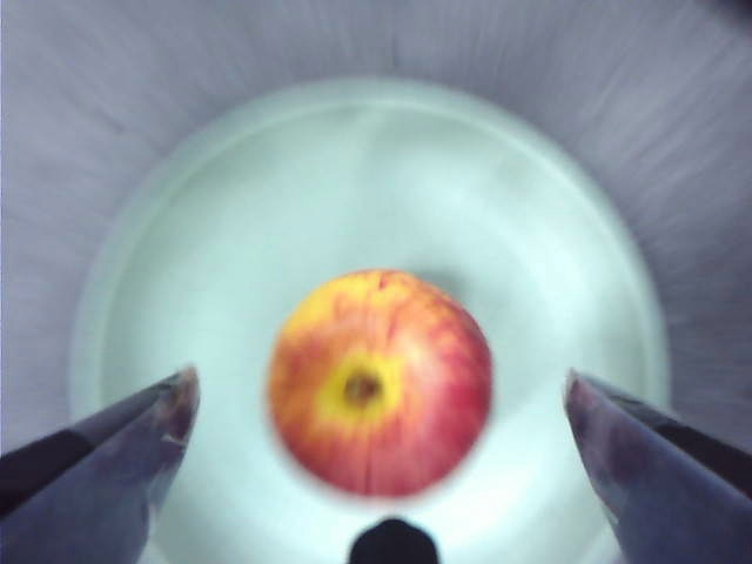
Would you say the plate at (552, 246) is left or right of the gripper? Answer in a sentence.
That's right.
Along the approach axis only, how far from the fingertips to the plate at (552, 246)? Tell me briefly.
Around 7.0 cm forward.
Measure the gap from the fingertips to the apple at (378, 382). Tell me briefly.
Estimated at 0.3 cm.
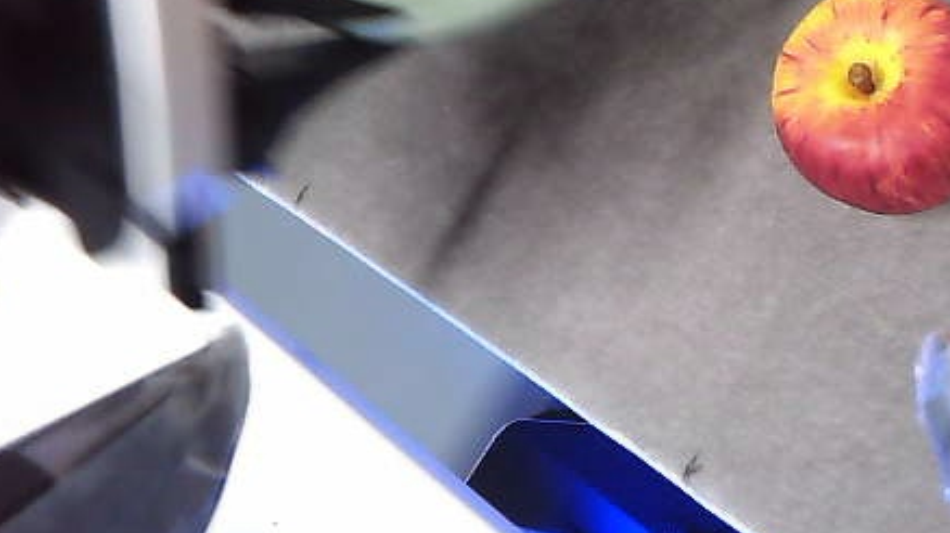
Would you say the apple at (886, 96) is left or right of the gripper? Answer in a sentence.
That's right.
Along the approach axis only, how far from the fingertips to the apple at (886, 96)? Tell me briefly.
Around 16.8 cm forward.
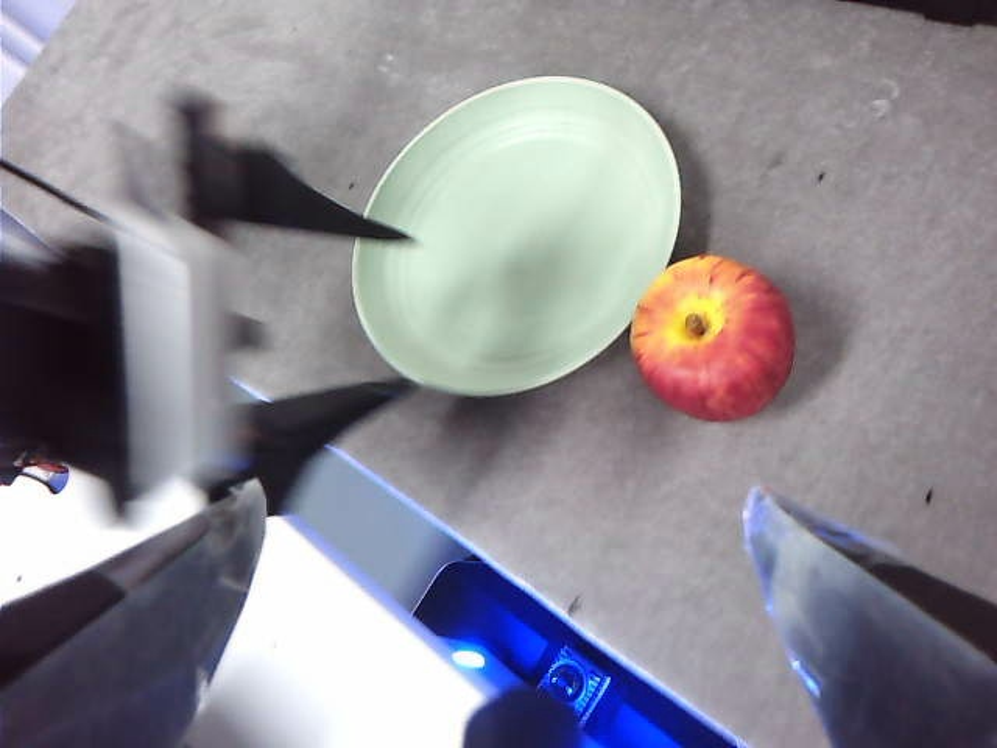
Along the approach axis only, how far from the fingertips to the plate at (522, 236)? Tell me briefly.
Around 30.9 cm forward.
